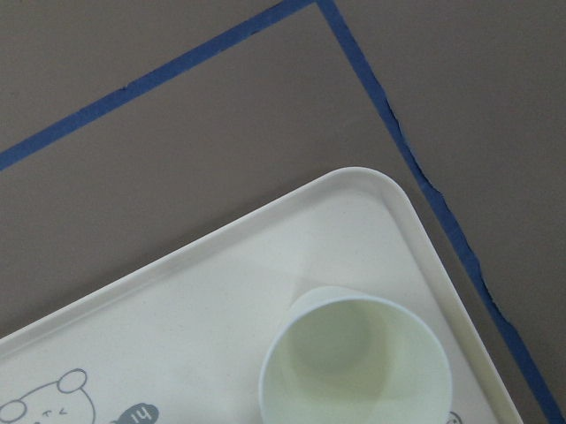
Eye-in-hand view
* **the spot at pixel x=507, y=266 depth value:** 25.1 centimetres
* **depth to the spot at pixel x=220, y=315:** 24.8 centimetres
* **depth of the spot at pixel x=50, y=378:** 24.6 centimetres
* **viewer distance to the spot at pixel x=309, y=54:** 25.2 centimetres
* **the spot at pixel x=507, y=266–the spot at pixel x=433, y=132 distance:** 9.3 centimetres
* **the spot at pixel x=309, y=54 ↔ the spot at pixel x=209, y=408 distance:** 22.3 centimetres
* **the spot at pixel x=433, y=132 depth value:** 25.2 centimetres
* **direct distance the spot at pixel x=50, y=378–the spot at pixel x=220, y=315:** 10.9 centimetres
